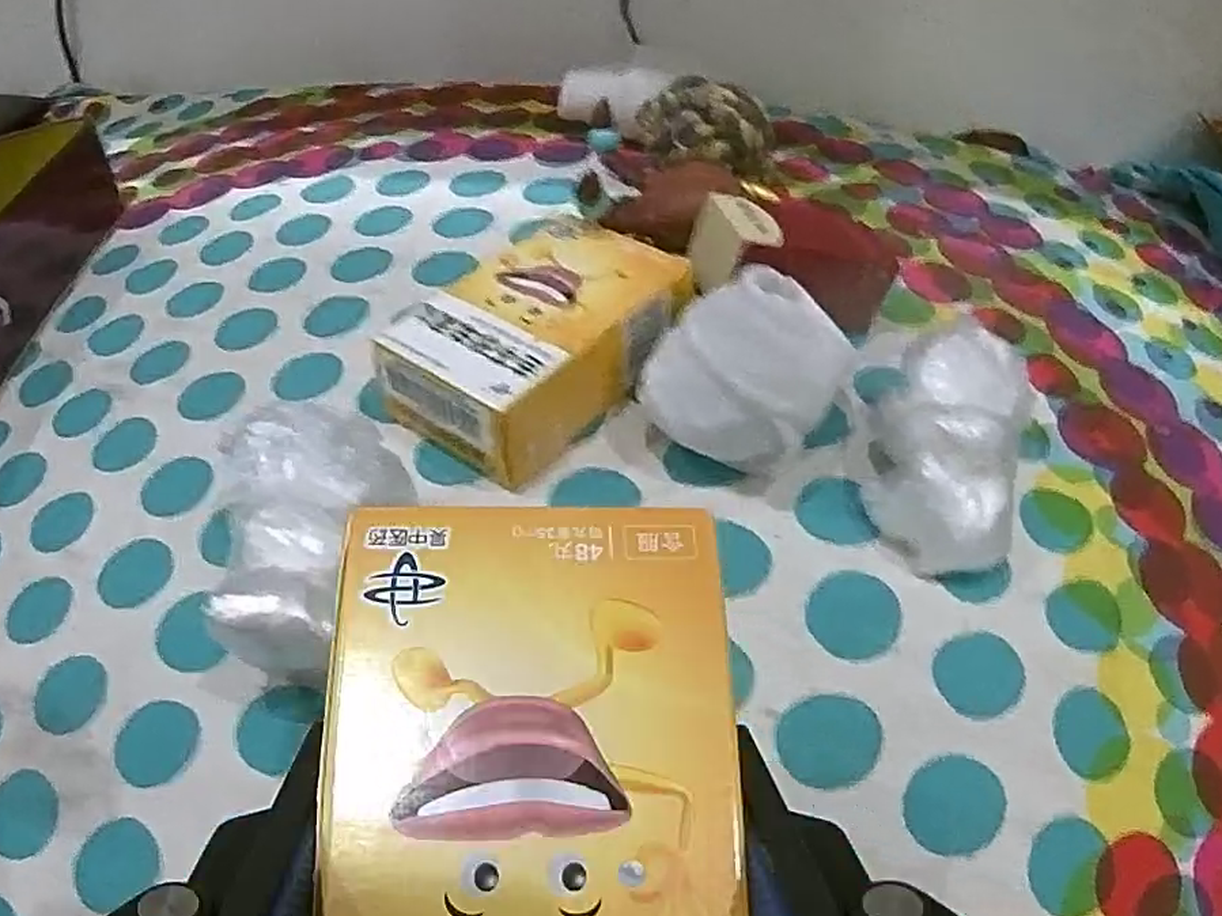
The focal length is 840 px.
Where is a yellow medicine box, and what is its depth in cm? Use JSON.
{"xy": [534, 341], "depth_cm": 21.7}
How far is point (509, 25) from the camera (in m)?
0.385
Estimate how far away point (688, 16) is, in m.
0.355
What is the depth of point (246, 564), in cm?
17.6
